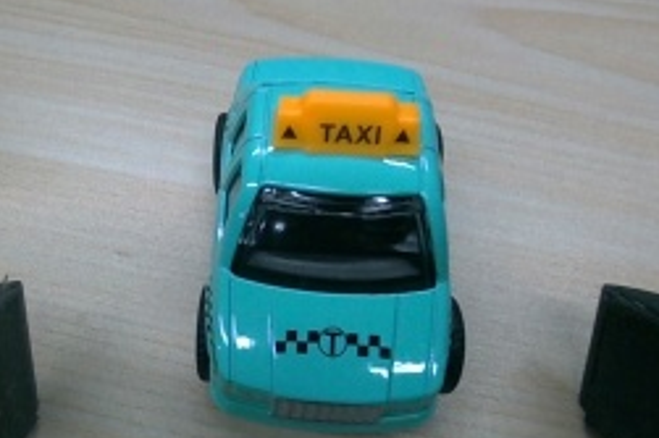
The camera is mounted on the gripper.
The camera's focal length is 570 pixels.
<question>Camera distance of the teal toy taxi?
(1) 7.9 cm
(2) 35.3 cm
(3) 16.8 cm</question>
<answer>(1)</answer>
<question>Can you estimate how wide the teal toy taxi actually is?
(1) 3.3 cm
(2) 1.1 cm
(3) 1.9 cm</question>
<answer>(1)</answer>
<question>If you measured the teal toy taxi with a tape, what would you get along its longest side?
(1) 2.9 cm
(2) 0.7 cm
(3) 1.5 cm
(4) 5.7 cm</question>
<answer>(4)</answer>
